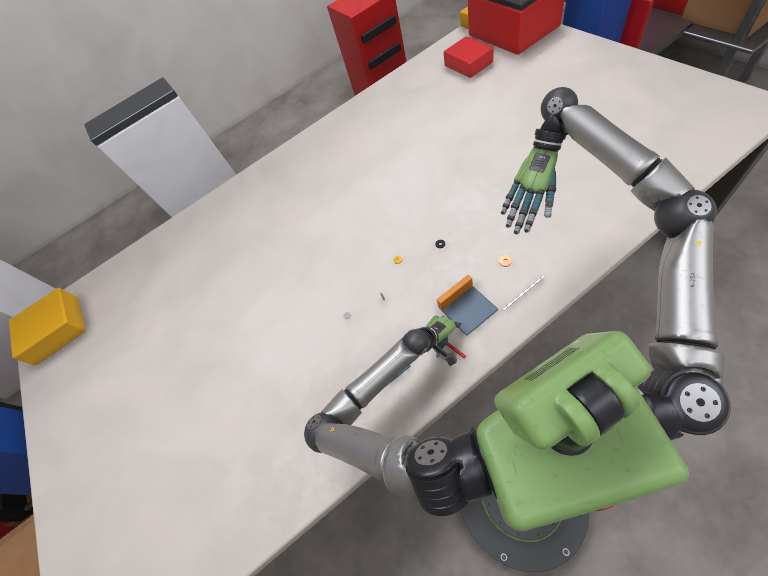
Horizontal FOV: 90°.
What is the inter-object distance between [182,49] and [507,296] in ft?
11.182

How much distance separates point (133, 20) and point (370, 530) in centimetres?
375.4

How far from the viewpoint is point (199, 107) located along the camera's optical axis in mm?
3480

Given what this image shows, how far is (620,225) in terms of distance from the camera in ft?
4.310

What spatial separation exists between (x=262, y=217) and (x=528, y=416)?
1547mm

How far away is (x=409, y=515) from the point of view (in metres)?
1.765

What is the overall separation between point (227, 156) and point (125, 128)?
1103mm

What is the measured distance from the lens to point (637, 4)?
1952 millimetres

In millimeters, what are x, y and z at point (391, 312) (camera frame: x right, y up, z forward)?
(26, -86, 1346)

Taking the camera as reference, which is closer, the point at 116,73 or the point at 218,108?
the point at 116,73

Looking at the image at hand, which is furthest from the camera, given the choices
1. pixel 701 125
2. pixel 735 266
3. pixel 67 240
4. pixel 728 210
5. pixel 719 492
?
pixel 67 240

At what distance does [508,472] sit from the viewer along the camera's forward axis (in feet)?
1.988

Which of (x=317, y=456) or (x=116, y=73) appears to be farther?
(x=116, y=73)

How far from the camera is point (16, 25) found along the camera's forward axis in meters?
2.535

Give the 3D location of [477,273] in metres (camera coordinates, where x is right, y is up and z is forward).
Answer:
(0.328, 0.051, 1.346)

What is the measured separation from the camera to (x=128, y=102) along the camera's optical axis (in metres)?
2.511

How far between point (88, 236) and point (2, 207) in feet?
1.934

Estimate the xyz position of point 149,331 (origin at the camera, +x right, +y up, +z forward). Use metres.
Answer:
(-0.950, -0.176, 1.553)

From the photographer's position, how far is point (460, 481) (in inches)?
25.63

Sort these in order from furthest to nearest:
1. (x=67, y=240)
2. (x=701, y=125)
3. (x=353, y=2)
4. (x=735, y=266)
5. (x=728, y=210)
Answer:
1. (x=67, y=240)
2. (x=353, y=2)
3. (x=728, y=210)
4. (x=735, y=266)
5. (x=701, y=125)

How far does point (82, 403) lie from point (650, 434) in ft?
5.857

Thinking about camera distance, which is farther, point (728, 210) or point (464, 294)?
point (728, 210)

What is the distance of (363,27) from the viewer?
9.259 ft
